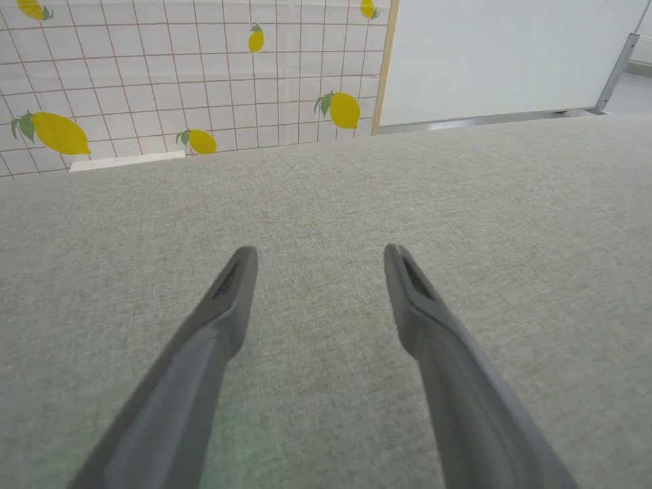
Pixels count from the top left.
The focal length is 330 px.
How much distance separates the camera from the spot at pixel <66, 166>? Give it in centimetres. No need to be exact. 63 centimetres
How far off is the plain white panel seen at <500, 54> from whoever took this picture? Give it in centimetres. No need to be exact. 108 centimetres
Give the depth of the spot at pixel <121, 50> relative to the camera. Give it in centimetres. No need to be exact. 55 centimetres
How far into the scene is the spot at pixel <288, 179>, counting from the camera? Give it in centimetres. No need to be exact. 24 centimetres
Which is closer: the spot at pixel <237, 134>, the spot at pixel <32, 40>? The spot at pixel <32, 40>
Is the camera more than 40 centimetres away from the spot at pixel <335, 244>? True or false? False
